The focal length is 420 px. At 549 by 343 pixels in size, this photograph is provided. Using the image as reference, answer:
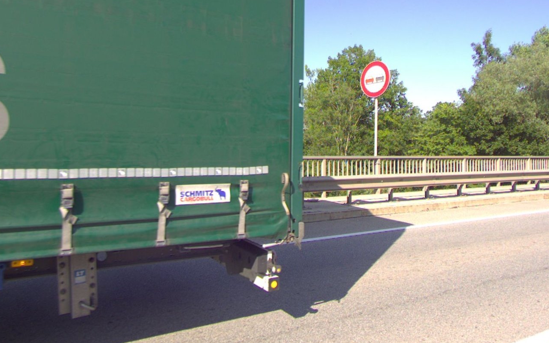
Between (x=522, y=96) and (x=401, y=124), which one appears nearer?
(x=522, y=96)

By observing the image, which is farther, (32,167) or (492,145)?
(492,145)

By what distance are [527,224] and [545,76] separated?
35.5m

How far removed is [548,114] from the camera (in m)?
39.9

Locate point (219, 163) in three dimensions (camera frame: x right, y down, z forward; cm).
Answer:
(-37, -5, 282)

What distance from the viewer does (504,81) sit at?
129 feet

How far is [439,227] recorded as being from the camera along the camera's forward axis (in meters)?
7.81

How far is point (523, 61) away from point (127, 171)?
147ft

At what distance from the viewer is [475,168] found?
1165 centimetres

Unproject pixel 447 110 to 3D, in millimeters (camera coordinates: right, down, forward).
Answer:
(17355, -5914, 43283)

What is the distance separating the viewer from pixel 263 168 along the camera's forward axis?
3058mm

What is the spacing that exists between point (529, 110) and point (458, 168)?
3162 cm

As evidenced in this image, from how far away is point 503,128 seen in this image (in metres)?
41.9

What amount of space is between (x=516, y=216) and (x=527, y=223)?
700 millimetres

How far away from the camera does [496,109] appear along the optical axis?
39.8 metres

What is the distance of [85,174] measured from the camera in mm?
2354

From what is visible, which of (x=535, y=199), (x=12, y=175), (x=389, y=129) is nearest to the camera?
(x=12, y=175)

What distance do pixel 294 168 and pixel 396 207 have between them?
6933 millimetres

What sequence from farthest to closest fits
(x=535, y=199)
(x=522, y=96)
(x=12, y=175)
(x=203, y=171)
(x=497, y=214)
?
(x=522, y=96), (x=535, y=199), (x=497, y=214), (x=203, y=171), (x=12, y=175)

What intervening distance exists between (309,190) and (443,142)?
140 feet

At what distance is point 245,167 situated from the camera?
9.79ft

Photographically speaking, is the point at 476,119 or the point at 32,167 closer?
the point at 32,167

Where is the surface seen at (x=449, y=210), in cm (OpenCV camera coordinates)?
(383, 82, 957)
